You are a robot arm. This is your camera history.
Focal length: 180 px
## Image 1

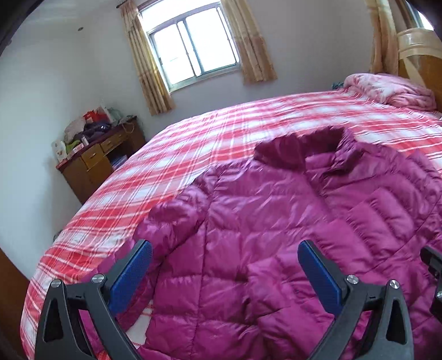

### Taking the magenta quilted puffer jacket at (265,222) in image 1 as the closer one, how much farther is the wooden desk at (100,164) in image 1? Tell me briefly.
Roughly 134 cm farther from the camera.

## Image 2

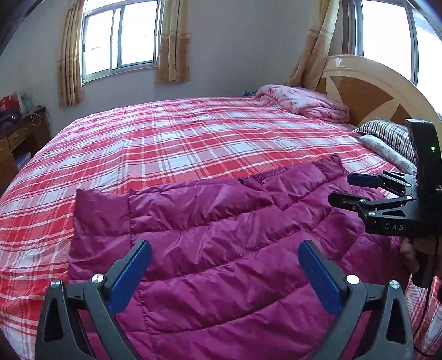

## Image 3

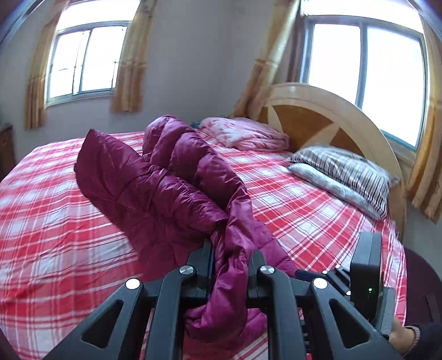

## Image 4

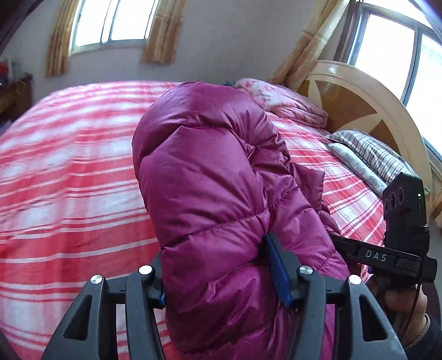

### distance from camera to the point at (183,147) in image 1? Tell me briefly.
Its depth is about 67 cm.

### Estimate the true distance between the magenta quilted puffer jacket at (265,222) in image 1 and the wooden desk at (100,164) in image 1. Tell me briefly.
Roughly 191 cm.

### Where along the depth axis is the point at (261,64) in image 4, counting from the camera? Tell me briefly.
I'd estimate 175 cm.

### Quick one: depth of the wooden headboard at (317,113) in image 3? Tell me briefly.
Roughly 102 cm from the viewpoint.

